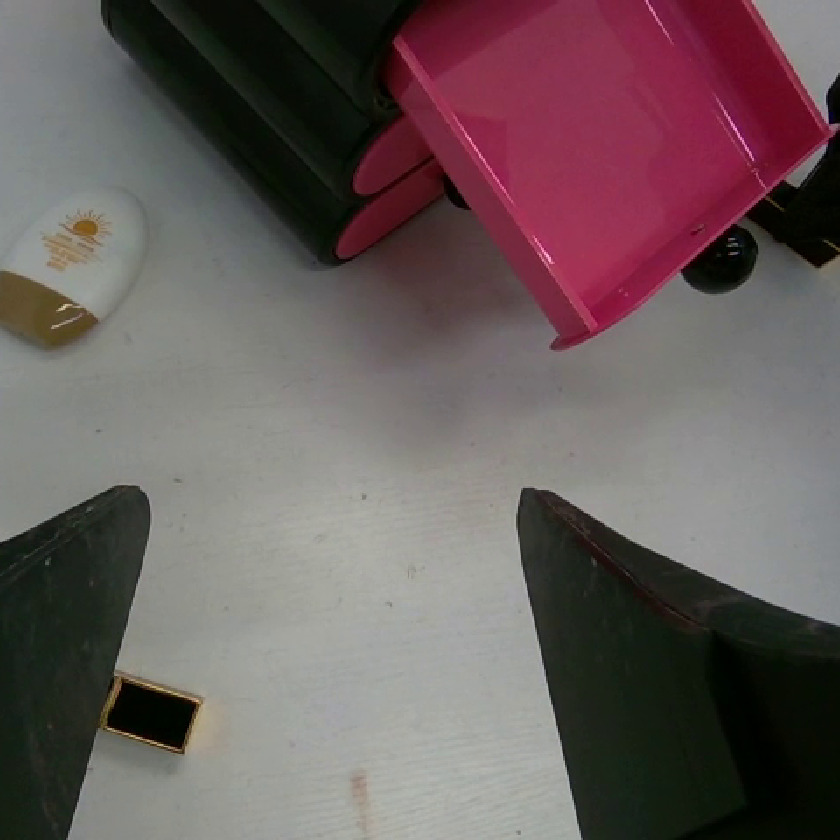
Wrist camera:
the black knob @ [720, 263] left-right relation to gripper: right
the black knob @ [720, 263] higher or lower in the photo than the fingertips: higher
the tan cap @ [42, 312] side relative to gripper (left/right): left
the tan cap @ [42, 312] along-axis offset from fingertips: 18 centimeters
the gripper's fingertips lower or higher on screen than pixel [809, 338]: lower
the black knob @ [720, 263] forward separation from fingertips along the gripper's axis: 16 centimeters
